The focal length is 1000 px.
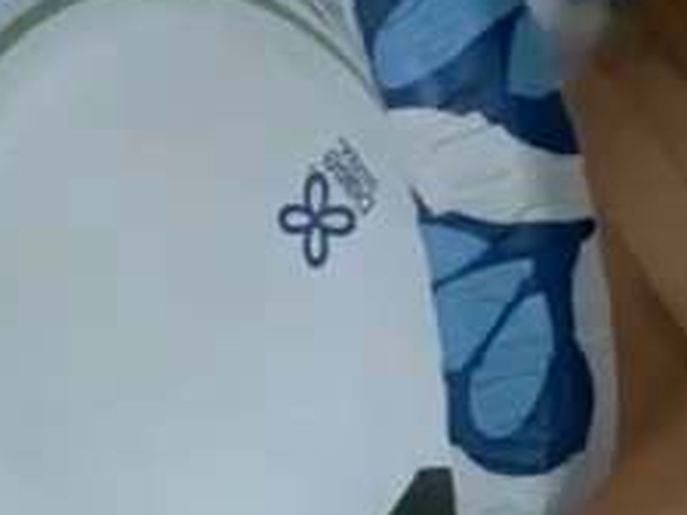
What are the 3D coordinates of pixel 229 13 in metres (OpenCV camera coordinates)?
(-0.016, -0.034, 0.146)

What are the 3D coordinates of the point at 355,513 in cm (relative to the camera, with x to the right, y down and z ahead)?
(0.2, 3.4, 13.0)

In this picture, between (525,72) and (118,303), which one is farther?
(118,303)

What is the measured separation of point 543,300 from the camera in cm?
7.7

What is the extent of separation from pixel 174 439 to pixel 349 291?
0.039m

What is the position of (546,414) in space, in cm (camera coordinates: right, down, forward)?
(1.6, 1.2, 7.6)

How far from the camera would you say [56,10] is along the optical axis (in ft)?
0.531

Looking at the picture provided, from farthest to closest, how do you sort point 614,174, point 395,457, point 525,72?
point 614,174 > point 395,457 > point 525,72

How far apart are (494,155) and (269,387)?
71 millimetres

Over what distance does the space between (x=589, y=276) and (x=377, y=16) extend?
0.028m

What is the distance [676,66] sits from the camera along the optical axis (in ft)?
0.640

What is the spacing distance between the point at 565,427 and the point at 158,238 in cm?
9.2

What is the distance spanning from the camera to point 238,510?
5.61 inches

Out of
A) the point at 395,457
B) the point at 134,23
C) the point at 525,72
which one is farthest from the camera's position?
the point at 134,23

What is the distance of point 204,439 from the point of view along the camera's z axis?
0.484ft

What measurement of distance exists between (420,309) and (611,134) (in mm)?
90

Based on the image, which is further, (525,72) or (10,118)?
(10,118)

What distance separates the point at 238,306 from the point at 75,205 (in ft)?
0.120

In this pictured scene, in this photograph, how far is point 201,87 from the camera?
0.490 feet

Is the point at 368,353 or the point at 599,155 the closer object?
the point at 368,353

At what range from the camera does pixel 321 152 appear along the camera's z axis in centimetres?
13.6

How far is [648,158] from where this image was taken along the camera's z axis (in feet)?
0.636

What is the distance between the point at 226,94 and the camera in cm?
14.6
